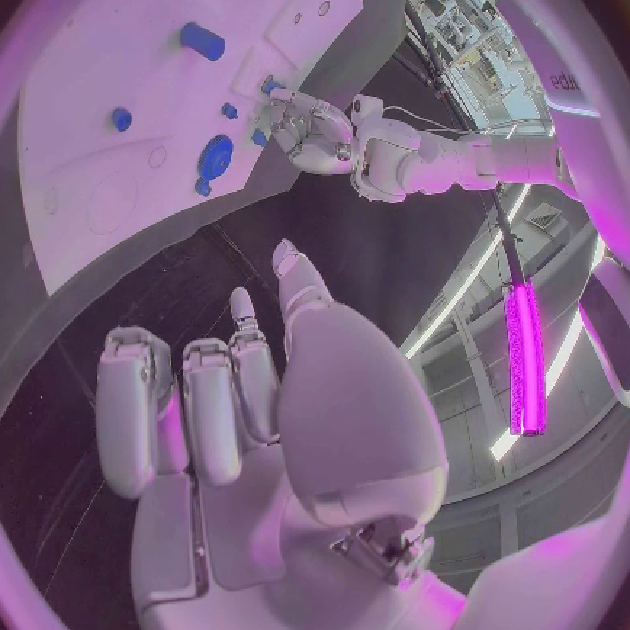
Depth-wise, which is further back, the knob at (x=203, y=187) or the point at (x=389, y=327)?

Looks like the point at (x=389, y=327).

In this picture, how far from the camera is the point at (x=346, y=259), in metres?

Depth: 1.065 metres.

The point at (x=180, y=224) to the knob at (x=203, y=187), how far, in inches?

Estimated: 2.9 inches.

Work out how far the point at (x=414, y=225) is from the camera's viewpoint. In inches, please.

Close to 42.2 inches.

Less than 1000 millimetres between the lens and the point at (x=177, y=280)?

yes

